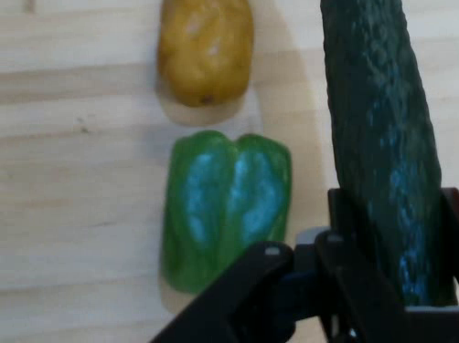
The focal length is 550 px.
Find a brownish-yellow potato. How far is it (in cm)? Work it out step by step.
Position in the image: (205, 37)
Edges: (158, 40), (253, 40)
Size in pixels = 253 - 158 = 95 px
Real size: about 5.7 cm
Distance = focal length * real size / size in pixels = 550 * 5.7 / 95 = 33.0 cm
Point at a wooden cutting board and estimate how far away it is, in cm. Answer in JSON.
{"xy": [83, 142], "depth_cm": 34.8}
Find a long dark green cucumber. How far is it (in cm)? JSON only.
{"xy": [376, 98], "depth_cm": 16.8}
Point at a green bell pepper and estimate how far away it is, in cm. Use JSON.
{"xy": [226, 206], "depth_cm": 25.9}
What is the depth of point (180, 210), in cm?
25.7
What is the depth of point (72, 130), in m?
0.351
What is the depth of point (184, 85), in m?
0.325
